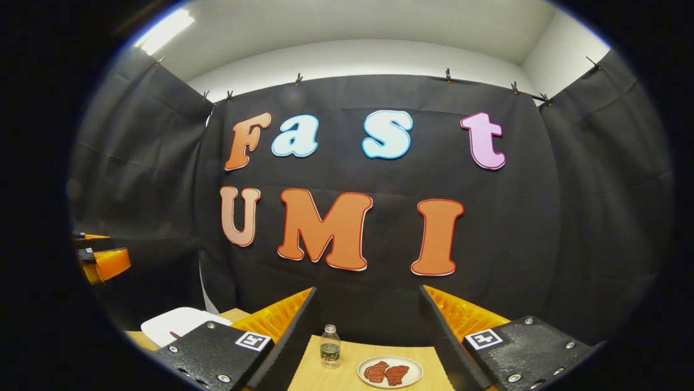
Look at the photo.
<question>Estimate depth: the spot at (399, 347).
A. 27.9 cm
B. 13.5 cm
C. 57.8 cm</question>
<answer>C</answer>
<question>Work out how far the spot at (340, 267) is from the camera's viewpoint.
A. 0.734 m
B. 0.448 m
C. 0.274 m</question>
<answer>A</answer>
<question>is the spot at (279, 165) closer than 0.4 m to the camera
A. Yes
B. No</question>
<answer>B</answer>
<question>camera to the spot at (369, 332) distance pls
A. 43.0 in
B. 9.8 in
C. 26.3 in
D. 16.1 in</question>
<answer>C</answer>
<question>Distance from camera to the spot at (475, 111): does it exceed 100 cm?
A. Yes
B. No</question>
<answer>B</answer>
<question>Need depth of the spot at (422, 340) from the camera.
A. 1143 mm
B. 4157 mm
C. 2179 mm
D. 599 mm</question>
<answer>D</answer>
